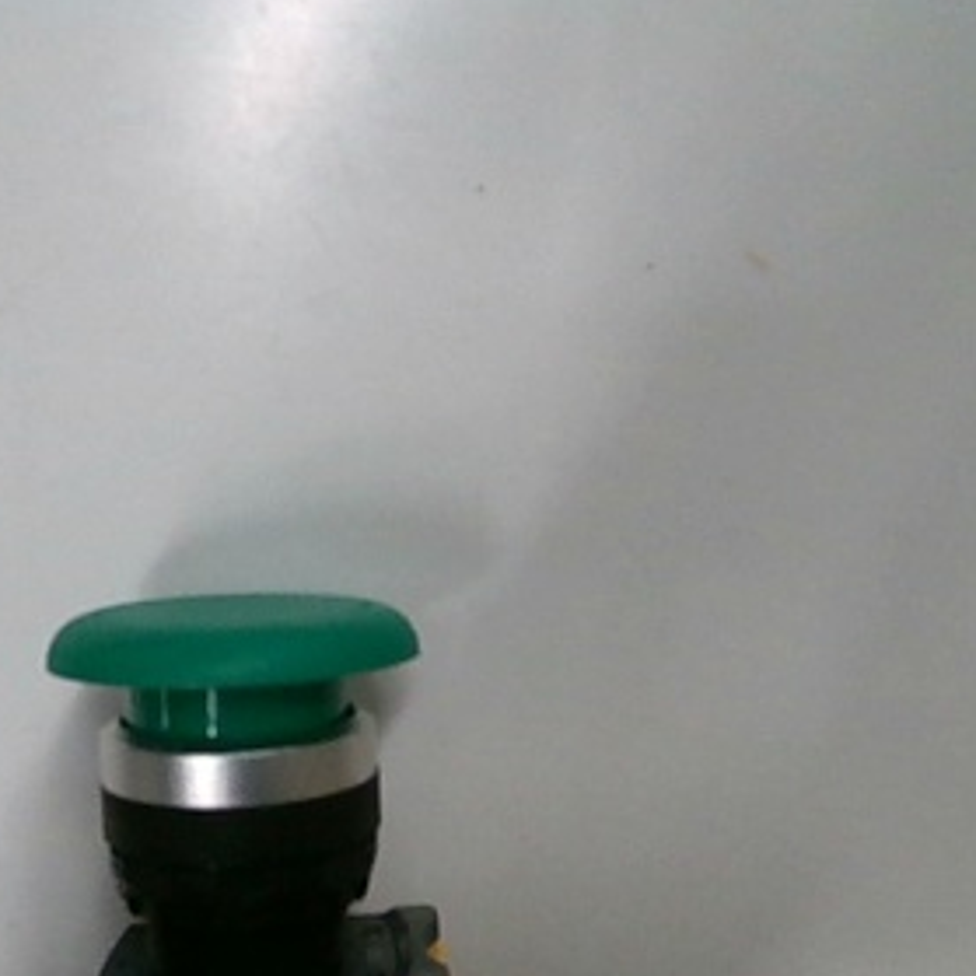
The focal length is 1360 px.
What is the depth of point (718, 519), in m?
0.177
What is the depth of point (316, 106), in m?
0.172
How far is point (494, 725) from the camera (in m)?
0.179
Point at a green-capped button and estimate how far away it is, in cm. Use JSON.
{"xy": [225, 673], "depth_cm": 13.4}
